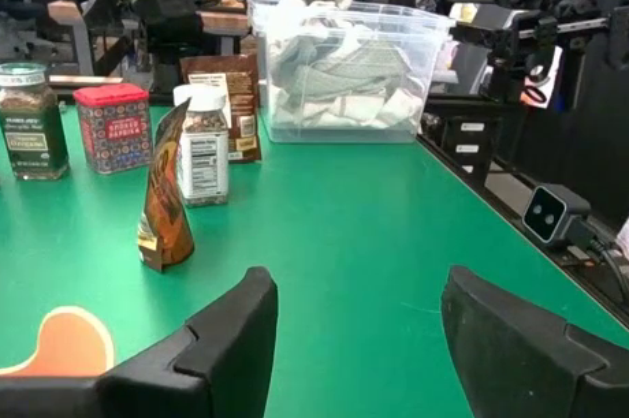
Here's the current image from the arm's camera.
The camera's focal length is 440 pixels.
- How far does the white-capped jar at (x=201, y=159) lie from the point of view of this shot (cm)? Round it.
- The depth is 41 centimetres.
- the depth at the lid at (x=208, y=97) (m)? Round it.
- About 0.39 metres.
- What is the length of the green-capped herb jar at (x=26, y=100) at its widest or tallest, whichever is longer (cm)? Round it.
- 11 centimetres.
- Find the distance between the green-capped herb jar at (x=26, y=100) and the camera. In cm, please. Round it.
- The depth is 41 centimetres.
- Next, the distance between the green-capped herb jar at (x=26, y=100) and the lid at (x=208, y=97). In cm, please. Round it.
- The distance is about 18 centimetres.
